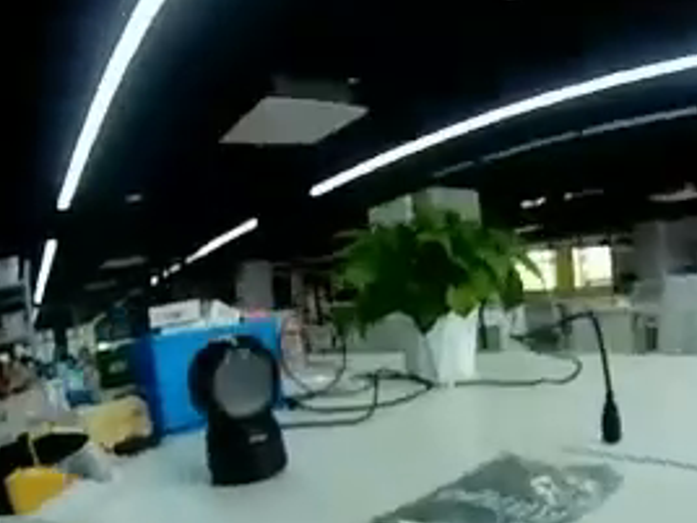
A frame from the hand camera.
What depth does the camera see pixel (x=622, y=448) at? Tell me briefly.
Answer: Pixel (x=622, y=448) has a depth from the camera of 41.0 cm.
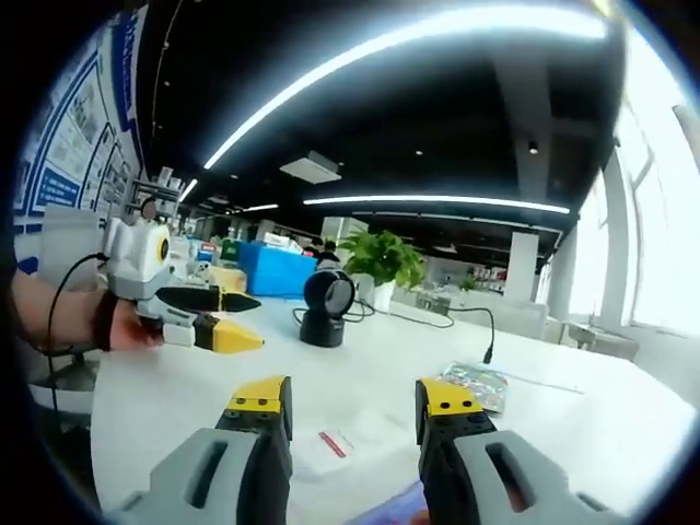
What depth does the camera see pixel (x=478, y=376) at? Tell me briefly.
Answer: Pixel (x=478, y=376) has a depth from the camera of 33.4 cm.
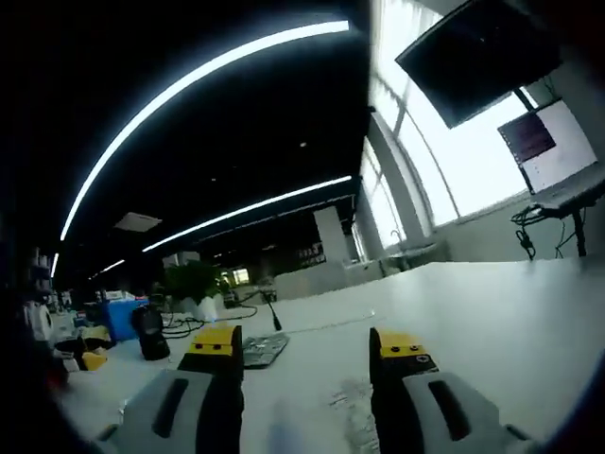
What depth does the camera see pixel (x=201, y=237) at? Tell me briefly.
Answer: Pixel (x=201, y=237) has a depth from the camera of 457.9 cm.
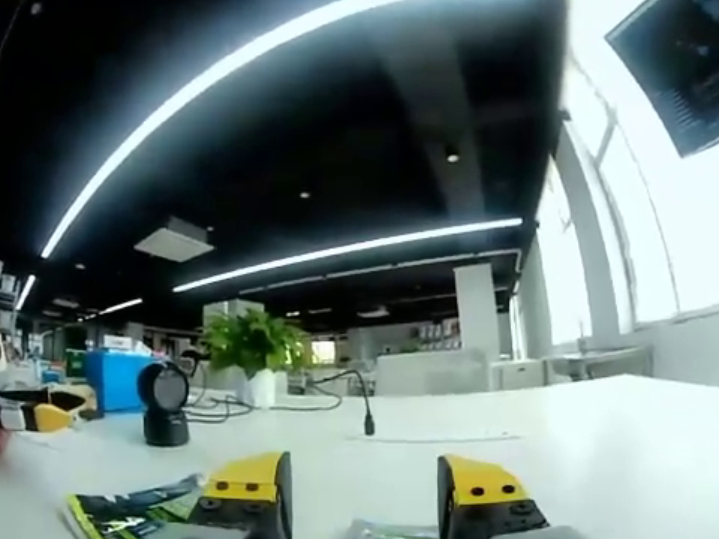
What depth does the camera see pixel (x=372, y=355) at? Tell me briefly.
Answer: Pixel (x=372, y=355) has a depth from the camera of 532.5 cm.
